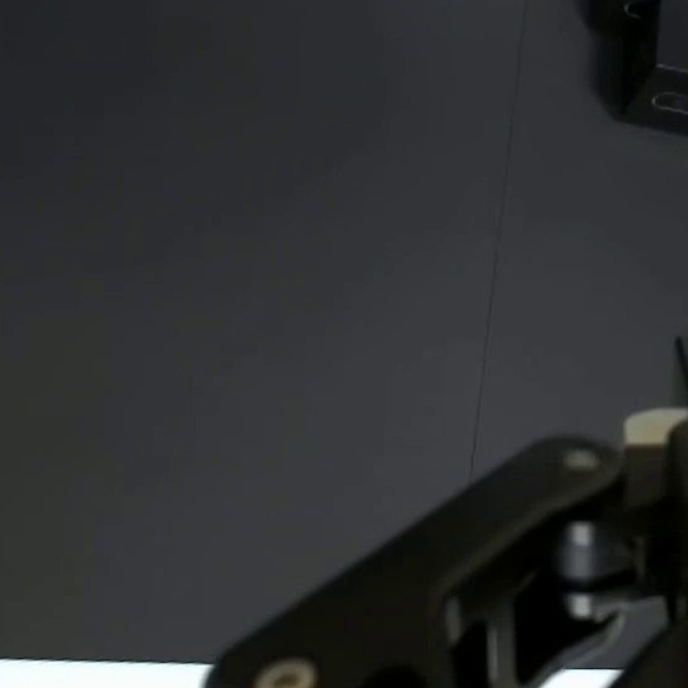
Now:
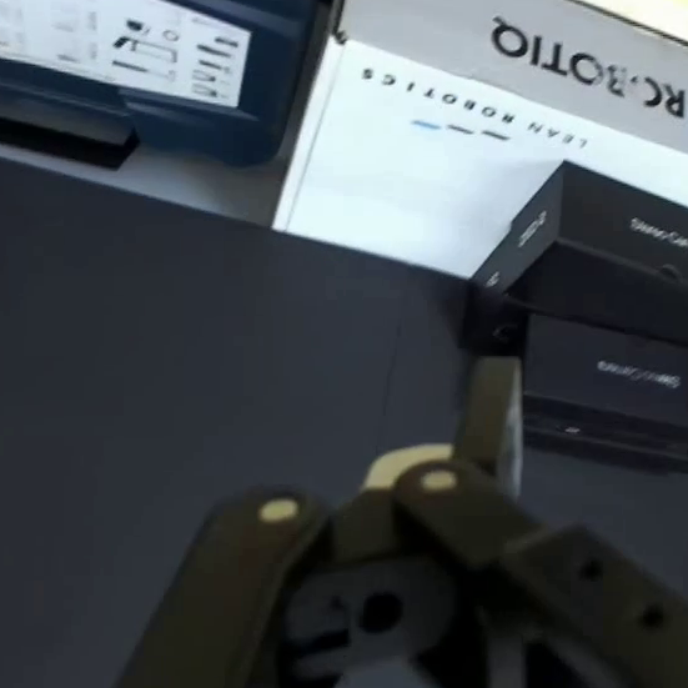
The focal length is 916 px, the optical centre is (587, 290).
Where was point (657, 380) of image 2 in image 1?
out of view
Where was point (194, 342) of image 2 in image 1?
[324, 25]
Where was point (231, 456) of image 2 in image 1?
[372, 138]
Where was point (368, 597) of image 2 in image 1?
on the gripper
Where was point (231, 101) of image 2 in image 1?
out of view
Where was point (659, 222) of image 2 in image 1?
out of view
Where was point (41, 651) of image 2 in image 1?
[226, 309]
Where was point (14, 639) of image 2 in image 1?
[201, 299]
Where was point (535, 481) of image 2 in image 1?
[667, 165]
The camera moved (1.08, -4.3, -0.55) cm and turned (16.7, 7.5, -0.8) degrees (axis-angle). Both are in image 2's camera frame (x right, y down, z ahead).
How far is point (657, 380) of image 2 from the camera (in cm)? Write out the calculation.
In image 1: out of view, so can't triangulate
Estimated depth: about 78.5 cm
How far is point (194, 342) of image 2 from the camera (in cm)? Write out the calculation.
In image 1: (324, 25)
Lens distortion: small
Corrected for the turn = (324, 25) rotated by (-16.7, -7.5, 0.8) degrees = (204, 289)
Disparity in y = 289 - 342 = -53 px
Pixels from centre = 289 - 290 = -1 px
Depth = (focal length * move down - pixels from centre * move ahead) / disparity = (916 * (-4.3) - (-1) * (-0.55)) / (-53) = (-3938.8 - 0.55) / (-53) = -3939.35 / (-53) = 74.3 cm
